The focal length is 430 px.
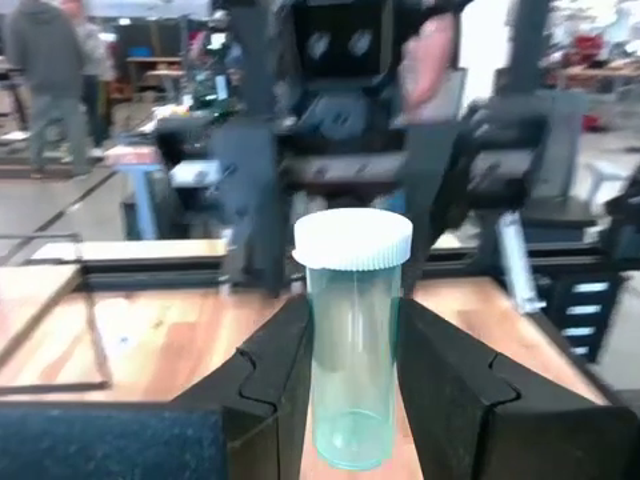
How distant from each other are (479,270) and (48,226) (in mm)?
3092

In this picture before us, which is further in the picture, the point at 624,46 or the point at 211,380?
the point at 624,46

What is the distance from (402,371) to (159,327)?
51.9cm

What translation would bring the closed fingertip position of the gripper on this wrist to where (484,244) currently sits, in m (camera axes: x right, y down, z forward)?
(0.245, -0.013, 0.559)

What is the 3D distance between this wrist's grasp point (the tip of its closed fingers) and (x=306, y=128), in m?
0.113

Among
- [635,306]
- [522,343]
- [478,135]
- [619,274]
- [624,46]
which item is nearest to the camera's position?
[478,135]

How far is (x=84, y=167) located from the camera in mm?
3966

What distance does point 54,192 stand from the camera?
354.1cm

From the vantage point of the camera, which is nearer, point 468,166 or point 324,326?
point 324,326

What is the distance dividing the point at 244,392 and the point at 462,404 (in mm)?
34

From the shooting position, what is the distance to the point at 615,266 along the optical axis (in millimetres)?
699

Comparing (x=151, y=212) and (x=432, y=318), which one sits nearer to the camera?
(x=432, y=318)

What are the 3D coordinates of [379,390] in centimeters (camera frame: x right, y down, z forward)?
(1.5, 3.7, 10.6)

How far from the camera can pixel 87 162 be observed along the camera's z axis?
395.4 centimetres

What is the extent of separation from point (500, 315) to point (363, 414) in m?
0.540

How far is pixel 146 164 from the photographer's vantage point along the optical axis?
155.3 centimetres

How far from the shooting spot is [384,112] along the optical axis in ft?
0.631

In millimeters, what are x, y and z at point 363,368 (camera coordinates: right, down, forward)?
(10, 31, 102)

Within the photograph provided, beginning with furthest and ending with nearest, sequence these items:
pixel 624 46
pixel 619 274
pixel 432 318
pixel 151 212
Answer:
pixel 624 46 > pixel 151 212 > pixel 619 274 > pixel 432 318

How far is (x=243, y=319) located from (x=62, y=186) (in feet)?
12.500

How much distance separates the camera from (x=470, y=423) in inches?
2.58

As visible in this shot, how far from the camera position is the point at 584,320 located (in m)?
0.719

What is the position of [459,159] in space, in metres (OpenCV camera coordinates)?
(0.064, -0.037, 0.198)

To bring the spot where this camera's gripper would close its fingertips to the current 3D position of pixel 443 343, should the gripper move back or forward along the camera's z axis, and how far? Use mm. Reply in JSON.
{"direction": "back", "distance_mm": 31}

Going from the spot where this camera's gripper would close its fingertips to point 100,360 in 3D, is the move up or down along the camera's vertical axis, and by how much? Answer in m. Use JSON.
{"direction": "down", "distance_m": 0.119}

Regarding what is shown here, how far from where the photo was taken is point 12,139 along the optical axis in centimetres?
481.8

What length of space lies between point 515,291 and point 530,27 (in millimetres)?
353
